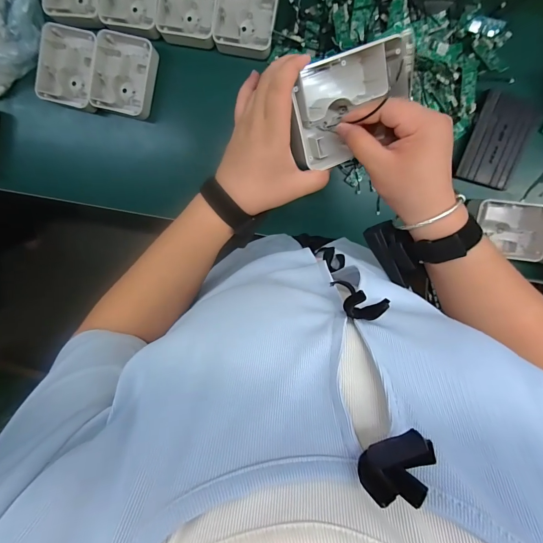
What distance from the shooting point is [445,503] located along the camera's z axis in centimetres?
16.7

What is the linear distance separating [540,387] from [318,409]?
0.14 metres

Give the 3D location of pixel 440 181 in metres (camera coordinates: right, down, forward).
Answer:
(0.151, -0.083, 0.291)

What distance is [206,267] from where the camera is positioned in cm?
34.5

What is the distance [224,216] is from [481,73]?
524mm

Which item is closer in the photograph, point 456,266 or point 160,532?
point 160,532

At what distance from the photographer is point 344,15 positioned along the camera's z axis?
0.48 m

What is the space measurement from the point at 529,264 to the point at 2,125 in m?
1.01

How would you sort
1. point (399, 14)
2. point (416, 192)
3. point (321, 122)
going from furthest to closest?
1. point (399, 14)
2. point (321, 122)
3. point (416, 192)

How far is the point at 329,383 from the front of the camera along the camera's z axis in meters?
0.20

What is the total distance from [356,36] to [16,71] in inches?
23.18

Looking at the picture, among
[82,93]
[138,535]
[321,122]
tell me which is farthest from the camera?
[82,93]

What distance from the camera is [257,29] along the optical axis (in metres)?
0.52

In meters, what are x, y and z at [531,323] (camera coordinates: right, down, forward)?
(0.231, 0.044, 0.306)

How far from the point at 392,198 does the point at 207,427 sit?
0.25 meters

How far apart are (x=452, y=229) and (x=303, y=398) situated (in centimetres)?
20.8

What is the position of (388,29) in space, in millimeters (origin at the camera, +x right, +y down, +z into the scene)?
(178, -374, 471)

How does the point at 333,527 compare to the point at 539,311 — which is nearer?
the point at 333,527

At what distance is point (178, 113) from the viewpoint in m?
0.60

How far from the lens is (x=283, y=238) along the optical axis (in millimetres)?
443

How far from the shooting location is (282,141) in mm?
287

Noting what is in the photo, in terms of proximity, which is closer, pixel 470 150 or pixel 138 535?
pixel 138 535

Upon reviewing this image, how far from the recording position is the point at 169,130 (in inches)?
24.08
